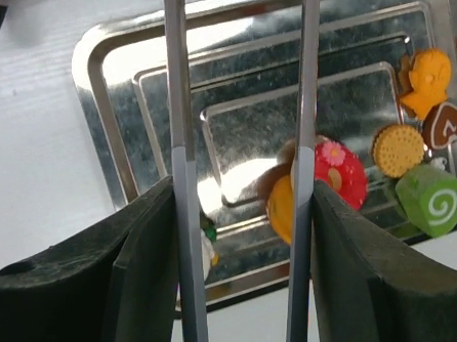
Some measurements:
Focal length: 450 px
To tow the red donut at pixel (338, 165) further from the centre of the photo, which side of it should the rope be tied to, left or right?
Right
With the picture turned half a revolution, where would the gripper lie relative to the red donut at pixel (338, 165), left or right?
Right
